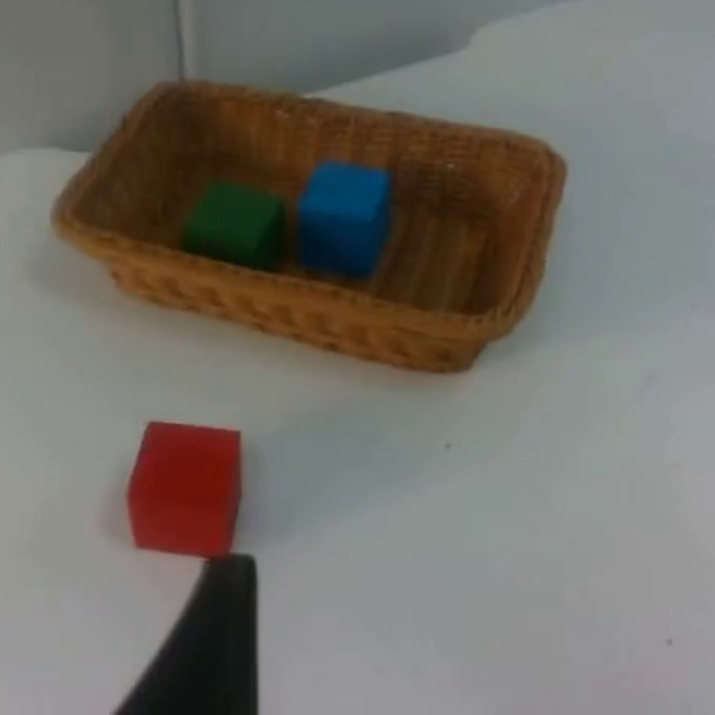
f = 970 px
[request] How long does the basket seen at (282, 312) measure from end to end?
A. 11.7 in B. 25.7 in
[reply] A
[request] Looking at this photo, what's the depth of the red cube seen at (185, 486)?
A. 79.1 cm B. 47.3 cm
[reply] B
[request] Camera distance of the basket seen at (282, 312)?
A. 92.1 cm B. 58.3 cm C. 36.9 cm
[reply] B
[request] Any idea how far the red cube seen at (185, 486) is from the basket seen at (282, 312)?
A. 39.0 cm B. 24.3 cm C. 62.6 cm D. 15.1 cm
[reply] D
